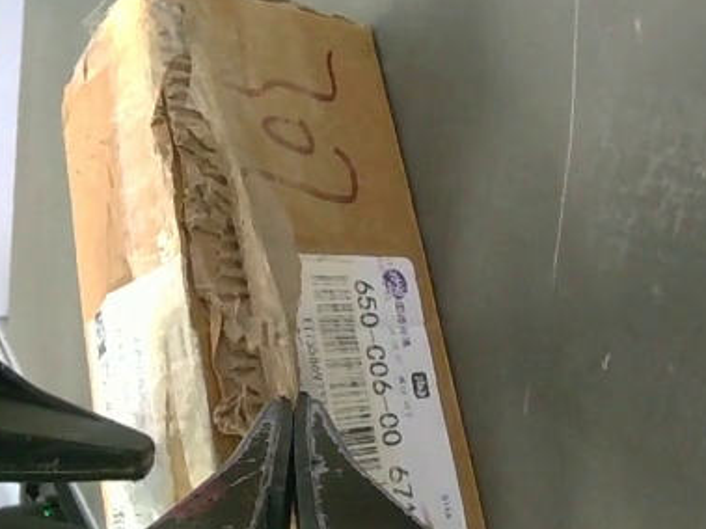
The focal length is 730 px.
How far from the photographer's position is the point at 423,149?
207mm

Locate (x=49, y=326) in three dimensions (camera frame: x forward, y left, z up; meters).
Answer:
(0.550, 0.235, -0.048)

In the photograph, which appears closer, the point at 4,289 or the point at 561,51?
the point at 561,51

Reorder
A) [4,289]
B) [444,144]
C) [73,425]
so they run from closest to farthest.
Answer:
[73,425], [444,144], [4,289]

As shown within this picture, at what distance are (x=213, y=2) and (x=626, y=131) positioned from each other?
0.106 meters

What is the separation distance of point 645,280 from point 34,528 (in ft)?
0.453

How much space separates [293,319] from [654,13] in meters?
0.097

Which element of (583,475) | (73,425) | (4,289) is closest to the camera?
(73,425)

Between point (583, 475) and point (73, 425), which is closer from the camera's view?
point (73, 425)

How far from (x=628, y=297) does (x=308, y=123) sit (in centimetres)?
8.5

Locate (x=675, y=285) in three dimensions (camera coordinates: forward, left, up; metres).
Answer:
(0.146, -0.063, -0.004)

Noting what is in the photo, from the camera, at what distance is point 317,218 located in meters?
0.174

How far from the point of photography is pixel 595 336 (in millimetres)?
161

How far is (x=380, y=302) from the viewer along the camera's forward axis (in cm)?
17.9

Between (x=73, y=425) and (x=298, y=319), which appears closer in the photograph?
(x=73, y=425)

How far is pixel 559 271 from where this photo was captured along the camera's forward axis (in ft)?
0.553

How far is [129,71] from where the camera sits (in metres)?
0.178

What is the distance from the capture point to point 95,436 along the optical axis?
0.143 metres

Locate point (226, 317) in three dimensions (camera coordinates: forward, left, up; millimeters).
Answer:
(155, 27, -11)

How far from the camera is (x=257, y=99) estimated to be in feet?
0.587

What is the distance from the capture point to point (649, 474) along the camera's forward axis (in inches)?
5.88

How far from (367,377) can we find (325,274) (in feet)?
0.085

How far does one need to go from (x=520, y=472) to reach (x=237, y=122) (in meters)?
0.108
